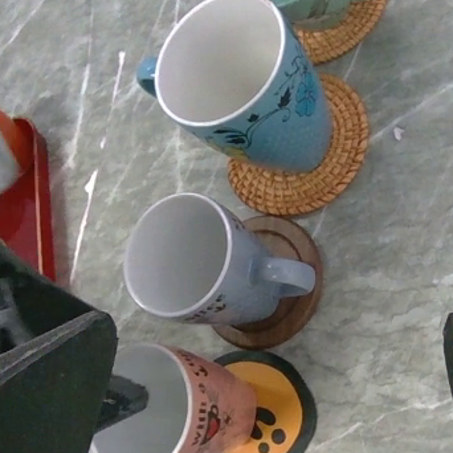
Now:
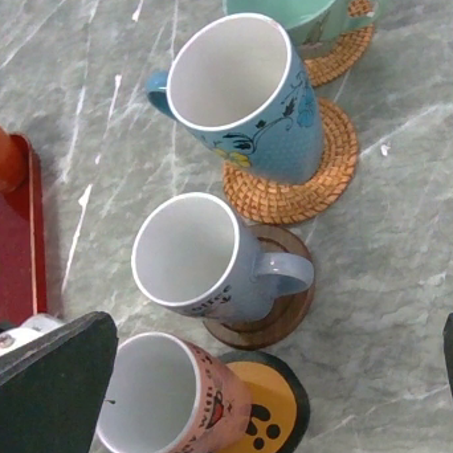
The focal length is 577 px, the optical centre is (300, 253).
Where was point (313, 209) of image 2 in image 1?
[320, 200]
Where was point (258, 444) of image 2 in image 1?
[263, 449]
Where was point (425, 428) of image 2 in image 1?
[436, 440]
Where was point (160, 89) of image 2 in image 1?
[151, 77]
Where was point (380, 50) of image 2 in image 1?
[395, 20]
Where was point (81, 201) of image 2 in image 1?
[87, 188]
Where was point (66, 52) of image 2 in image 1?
[70, 27]
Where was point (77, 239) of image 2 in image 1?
[84, 228]
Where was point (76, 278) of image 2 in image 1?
[83, 269]
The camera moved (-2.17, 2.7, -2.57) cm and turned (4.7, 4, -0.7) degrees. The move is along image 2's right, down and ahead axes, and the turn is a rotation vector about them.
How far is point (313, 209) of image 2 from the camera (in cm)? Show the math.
Match in image 1: (320, 200)
Lens distortion: small
With the camera's turn undone = (320, 200) rotated by (-4.7, -4, 0.7) degrees = (280, 247)
Parallax in y = 247 - 209 = 38 px
Pixels from centre = 247 - 253 = -6 px
Depth = (focal length * move down - pixels from centre * move ahead) / parallax = (577 * 2.7 - (-6) * (-2.57)) / 38 = (1557.9 - 15.42) / 38 = 1542.48 / 38 = 40.6 cm
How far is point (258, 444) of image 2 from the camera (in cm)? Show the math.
Match in image 1: (263, 449)
Lens distortion: small
With the camera's turn undone = (263, 449) rotated by (-4.7, -4, 0.7) degrees = (218, 504)
Parallax in y = 504 - 444 = 60 px
Pixels from centre = 504 - 253 = 251 px
Depth = (focal length * move down - pixels from centre * move ahead) / parallax = (577 * 2.7 - 251 * (-2.57)) / 60 = (1557.9 - (-645.07)) / 60 = 2202.97 / 60 = 36.7 cm
